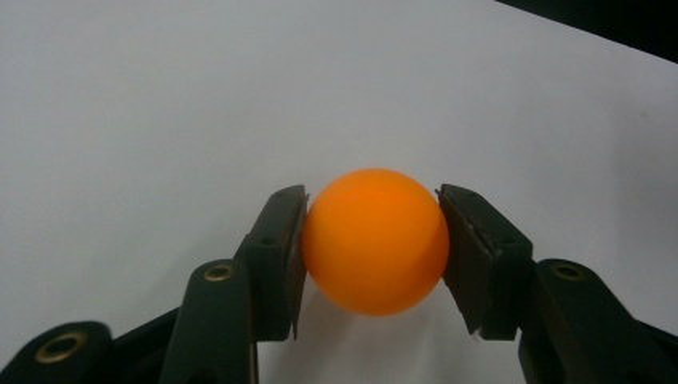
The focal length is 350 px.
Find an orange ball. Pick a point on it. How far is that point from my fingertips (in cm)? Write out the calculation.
Where the fingertips would meet: pixel (370, 212), depth ≈ 11.2 cm
Orange ball: pixel (374, 240), depth ≈ 6.8 cm
Ahead = object depth − fingertip depth = 6.8 − 11.2 = -4.4 cm
Right of the fingertips ≈ -0.3 cm
Down from the fingertips ≈ 0.3 cm
Total distance = √(ahead² + right² + down²) = √((-4.4)² + (-0.3)² + 0.3²) = 4.4 cm
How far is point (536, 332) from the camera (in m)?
0.063
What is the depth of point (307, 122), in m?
0.174
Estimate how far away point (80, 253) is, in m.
0.121
